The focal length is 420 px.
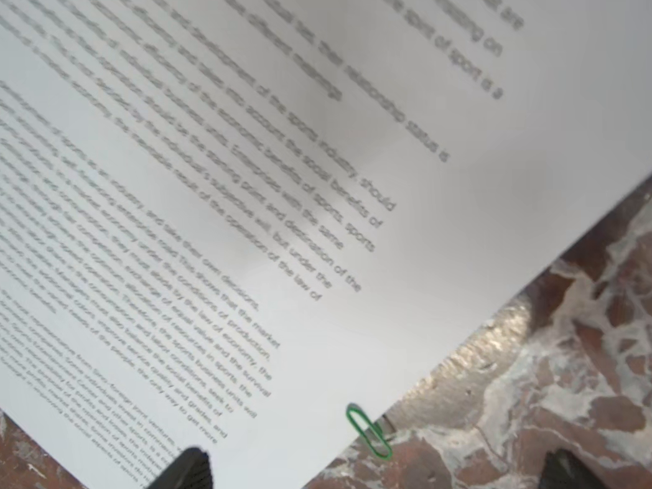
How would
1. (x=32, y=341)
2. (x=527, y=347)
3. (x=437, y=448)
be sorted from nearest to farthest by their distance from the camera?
(x=527, y=347), (x=437, y=448), (x=32, y=341)

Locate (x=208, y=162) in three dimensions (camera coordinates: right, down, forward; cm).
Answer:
(-3.5, -2.4, 13.3)

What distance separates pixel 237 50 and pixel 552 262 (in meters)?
0.100

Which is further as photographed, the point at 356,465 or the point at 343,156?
the point at 356,465

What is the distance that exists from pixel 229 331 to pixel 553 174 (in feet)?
0.380

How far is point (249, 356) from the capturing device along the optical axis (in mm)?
157

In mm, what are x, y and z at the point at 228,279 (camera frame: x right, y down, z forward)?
(-32, 11, 147)

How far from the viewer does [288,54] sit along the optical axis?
0.366ft

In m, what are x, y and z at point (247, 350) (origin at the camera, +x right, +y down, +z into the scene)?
(-0.027, 0.035, 0.156)

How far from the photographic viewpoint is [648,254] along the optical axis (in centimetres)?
9.5

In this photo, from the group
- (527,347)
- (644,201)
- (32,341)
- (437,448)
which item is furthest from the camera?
(32,341)

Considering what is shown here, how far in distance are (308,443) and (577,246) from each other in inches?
4.55

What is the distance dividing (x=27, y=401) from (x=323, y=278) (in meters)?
0.176

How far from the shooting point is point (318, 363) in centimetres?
14.5

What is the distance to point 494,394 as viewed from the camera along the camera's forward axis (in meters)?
0.125

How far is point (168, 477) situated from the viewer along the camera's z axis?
0.088 metres

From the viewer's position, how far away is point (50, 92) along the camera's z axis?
14.6cm

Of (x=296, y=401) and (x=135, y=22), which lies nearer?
(x=135, y=22)

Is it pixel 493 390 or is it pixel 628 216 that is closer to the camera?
pixel 628 216

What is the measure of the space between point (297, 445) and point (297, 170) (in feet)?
0.327

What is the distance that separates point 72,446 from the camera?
22.1 cm

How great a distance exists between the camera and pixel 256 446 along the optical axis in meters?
0.172

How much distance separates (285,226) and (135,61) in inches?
2.49
